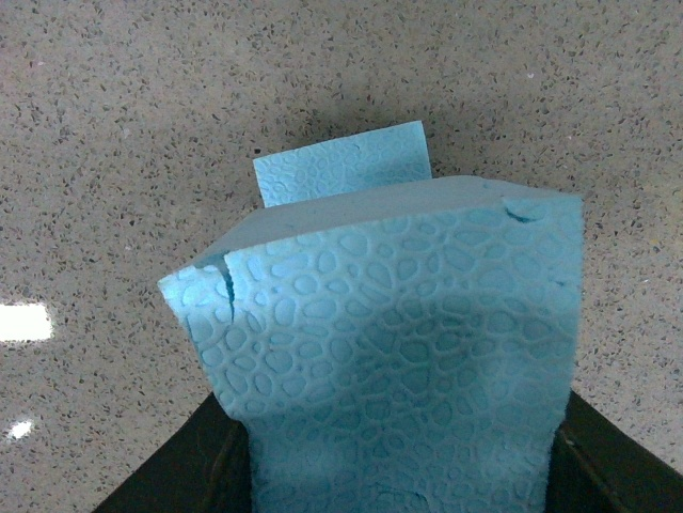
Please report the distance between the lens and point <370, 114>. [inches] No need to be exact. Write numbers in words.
Eight inches
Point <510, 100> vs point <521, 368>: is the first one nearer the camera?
No
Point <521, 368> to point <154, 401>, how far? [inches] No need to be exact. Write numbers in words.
Eight inches
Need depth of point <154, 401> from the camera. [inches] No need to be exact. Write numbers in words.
Nine inches
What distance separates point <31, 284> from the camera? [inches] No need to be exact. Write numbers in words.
Eight inches
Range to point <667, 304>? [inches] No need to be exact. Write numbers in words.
Eight inches
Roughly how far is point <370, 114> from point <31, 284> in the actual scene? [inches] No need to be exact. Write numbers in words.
Seven inches
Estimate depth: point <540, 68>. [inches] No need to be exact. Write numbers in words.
Eight inches
